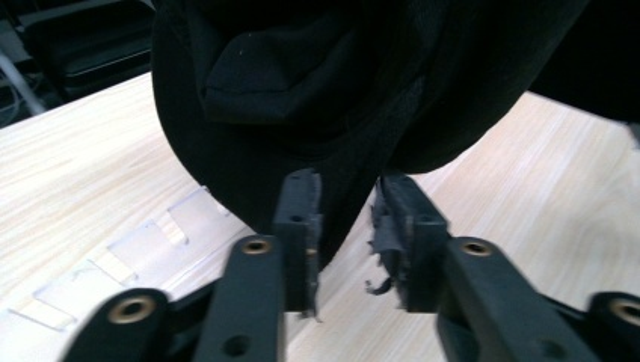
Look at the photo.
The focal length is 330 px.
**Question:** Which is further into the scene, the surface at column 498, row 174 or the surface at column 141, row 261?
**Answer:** Of the surface at column 498, row 174 and the surface at column 141, row 261, the one sitting further away is the surface at column 498, row 174.

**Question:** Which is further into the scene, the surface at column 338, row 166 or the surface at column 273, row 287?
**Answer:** Of the surface at column 338, row 166 and the surface at column 273, row 287, the one sitting further away is the surface at column 338, row 166.

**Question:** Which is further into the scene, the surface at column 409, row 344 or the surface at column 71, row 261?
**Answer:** Of the surface at column 409, row 344 and the surface at column 71, row 261, the one sitting further away is the surface at column 71, row 261.

